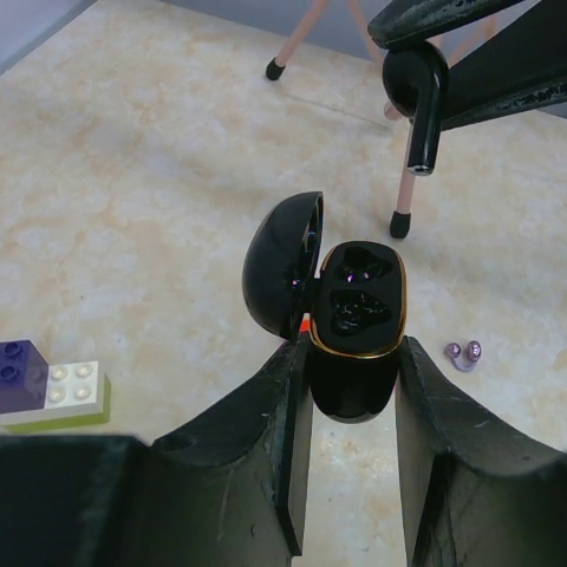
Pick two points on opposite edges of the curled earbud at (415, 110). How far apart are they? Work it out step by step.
Actual span ≈ 2.9 cm
Edges: (415, 45), (415, 174)
Span in the image = 174 − 45 = 129 px
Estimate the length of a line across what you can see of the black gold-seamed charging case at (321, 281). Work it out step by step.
Actual span ≈ 5.0 cm
Edges: (271, 212), (393, 380)
Span in the image = √((393 − 271)² + (380 − 212)²) = 208 px
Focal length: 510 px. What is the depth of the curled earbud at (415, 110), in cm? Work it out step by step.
Distance = focal length × actual span ÷ span in the image = 510 × 2.9 ÷ 129 = 11.5 cm
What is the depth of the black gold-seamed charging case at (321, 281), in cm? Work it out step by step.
Distance = focal length × actual span ÷ span in the image = 510 × 5.0 ÷ 208 = 12.3 cm
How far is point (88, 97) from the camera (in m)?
0.576
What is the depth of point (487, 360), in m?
0.449
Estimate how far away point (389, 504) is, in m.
0.369
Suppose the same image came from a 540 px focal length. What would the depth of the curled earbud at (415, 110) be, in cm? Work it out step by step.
Distance = focal length × actual span ÷ span in the image = 540 × 2.9 ÷ 129 = 12.1 cm
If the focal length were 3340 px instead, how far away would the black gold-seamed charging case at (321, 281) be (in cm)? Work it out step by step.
Distance = focal length × actual span ÷ span in the image = 3340 × 5.0 ÷ 208 = 80.3 cm
